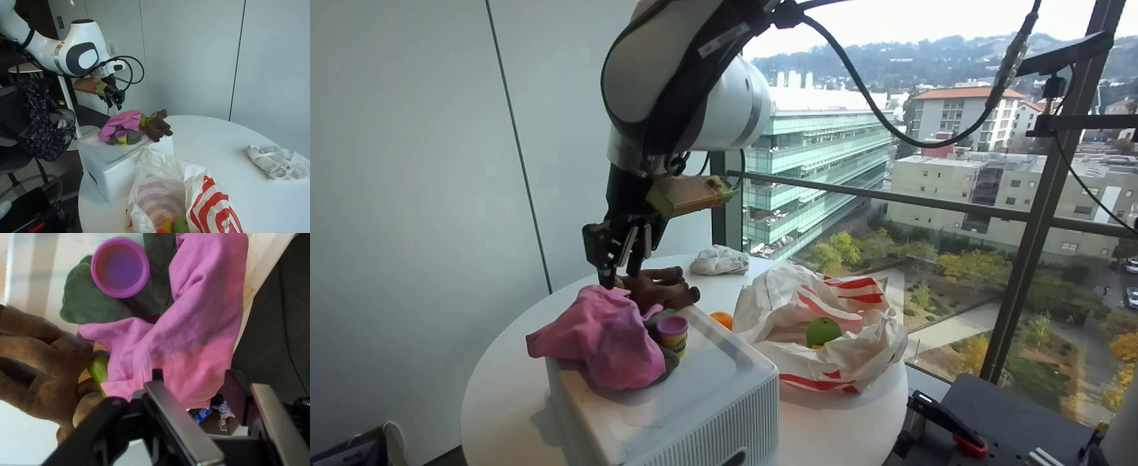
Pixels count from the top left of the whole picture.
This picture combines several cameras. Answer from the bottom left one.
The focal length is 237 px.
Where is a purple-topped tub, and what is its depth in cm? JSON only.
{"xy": [120, 266], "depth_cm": 21.2}
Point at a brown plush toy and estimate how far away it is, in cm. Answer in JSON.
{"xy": [44, 362], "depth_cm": 26.1}
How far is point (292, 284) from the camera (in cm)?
119.9
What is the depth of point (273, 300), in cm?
124.1
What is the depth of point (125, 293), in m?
0.221
